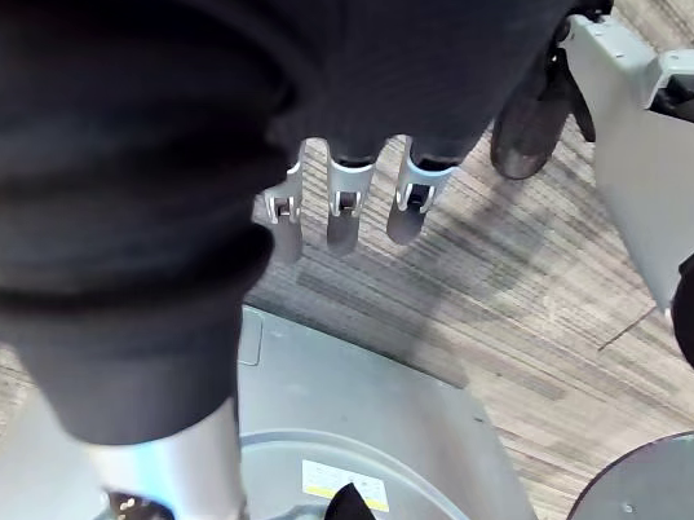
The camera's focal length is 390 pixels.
From where the picture was taken, the grey round panel at (661, 511) is about 35.6 cm away.
From the viewpoint of this photo, pixel (692, 505) is 35.3 cm away.
Going straight from pixel (615, 202) to the grey round panel at (661, 511) covers 30.9 cm.
As the crow flies, pixel (452, 349) to pixel (332, 309) is 20.1 cm.
From where the picture was taken, pixel (452, 349) is about 58.6 cm away.
The depth at pixel (199, 176) is 4.5 cm.
The segment joining pixel (503, 509) and pixel (692, 269) has a length of 36.2 cm.
In this photo, of pixel (692, 269) and pixel (503, 509), the more distant one is pixel (503, 509).
